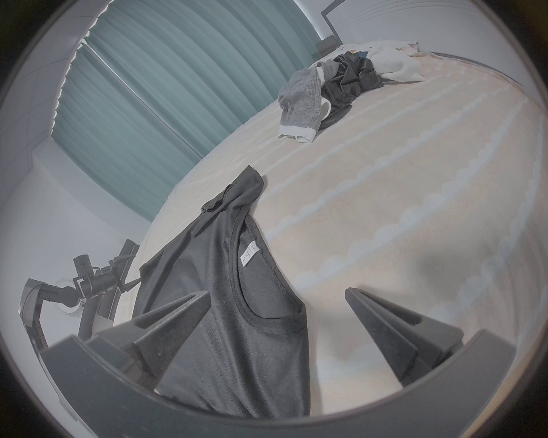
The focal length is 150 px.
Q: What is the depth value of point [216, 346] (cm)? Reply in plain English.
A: Point [216, 346] is at a depth of 13.1 cm.
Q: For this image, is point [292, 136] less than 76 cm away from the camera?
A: Yes.
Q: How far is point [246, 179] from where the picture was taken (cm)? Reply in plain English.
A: The camera is separated from point [246, 179] by 27.2 cm.
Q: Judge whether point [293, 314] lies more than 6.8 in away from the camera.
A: No.
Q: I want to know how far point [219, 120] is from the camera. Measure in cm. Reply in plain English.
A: The z-distance from the camera to point [219, 120] is 127.7 cm.
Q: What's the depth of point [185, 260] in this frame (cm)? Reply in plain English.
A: From the lens, point [185, 260] is about 27.8 cm away.
